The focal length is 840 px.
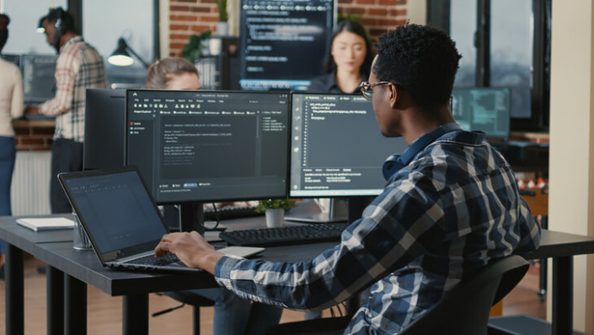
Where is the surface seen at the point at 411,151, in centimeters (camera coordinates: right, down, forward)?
(21, -3, 158)

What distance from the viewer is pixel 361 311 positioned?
1655 millimetres

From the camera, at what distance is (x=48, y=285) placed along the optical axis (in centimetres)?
237

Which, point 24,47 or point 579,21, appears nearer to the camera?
point 579,21

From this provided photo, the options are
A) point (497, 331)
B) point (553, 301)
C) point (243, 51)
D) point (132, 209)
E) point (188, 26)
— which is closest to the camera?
point (132, 209)

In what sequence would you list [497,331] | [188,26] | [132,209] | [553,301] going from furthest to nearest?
[188,26] > [497,331] > [553,301] > [132,209]

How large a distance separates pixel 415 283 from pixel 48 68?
5.02m

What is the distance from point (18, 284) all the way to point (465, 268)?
150cm

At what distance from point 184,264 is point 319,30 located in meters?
3.88

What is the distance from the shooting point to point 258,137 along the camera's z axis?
2.37 m

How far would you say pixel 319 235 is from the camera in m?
2.29

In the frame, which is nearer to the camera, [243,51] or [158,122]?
[158,122]

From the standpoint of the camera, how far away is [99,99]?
7.80 feet

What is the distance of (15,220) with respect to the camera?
101 inches

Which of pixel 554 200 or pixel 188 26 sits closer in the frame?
pixel 554 200

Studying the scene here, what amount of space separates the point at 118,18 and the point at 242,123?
4.40 meters

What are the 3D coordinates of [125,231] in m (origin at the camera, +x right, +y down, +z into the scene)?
(-0.40, 0.15, 1.97)

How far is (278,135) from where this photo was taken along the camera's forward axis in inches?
94.4

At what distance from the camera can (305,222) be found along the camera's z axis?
267 centimetres

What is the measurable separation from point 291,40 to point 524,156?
1706 mm

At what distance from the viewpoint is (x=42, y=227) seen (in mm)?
2361

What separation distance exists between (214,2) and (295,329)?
4829 millimetres

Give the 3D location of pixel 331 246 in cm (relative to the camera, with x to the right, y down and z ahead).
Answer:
(9, 21, 221)
